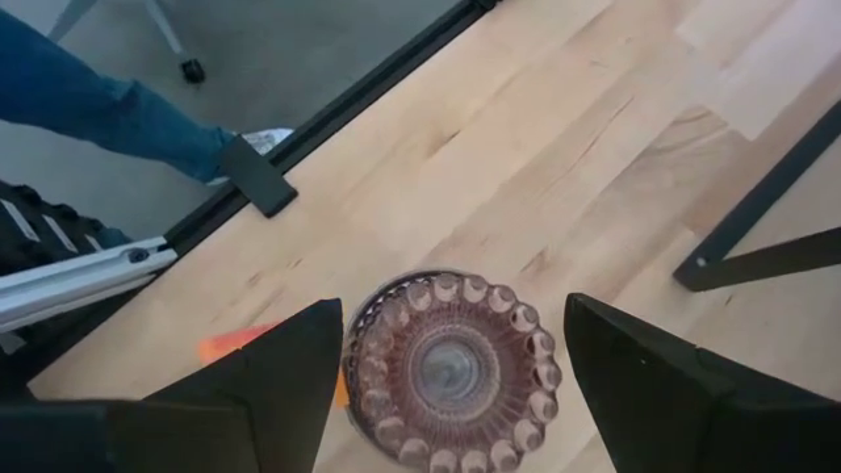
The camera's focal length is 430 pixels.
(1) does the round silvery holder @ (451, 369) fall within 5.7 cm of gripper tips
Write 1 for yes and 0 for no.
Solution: 1
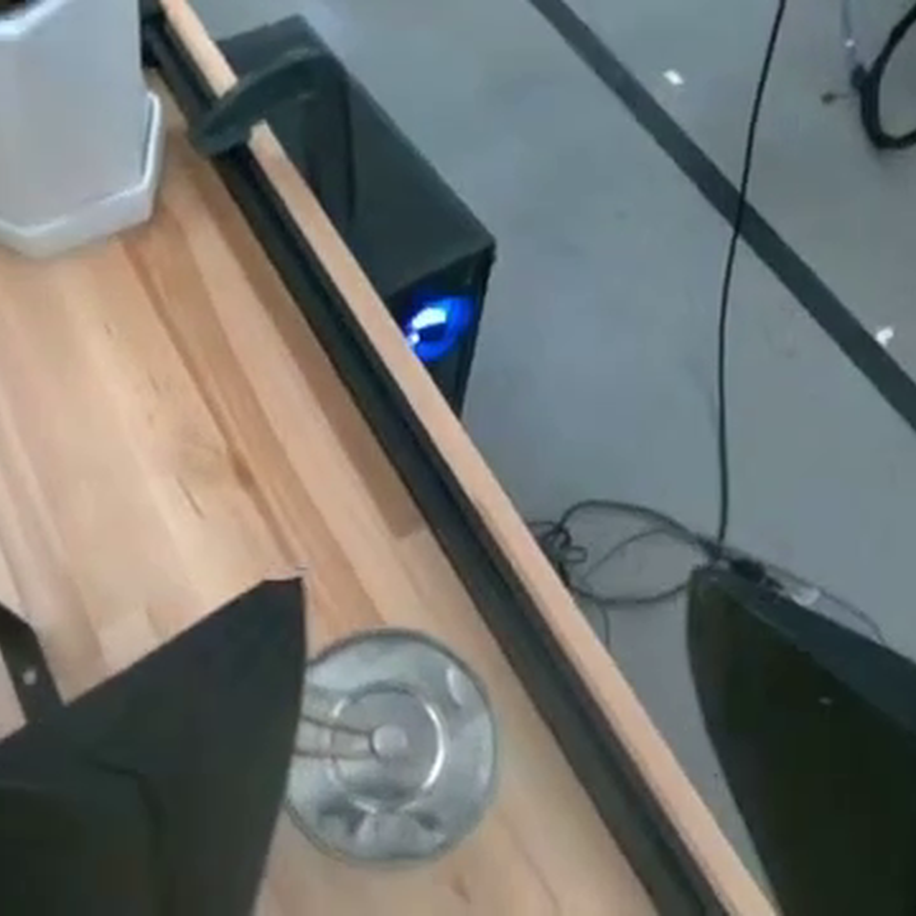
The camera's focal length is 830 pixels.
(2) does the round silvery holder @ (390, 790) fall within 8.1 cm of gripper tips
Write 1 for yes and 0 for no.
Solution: 0
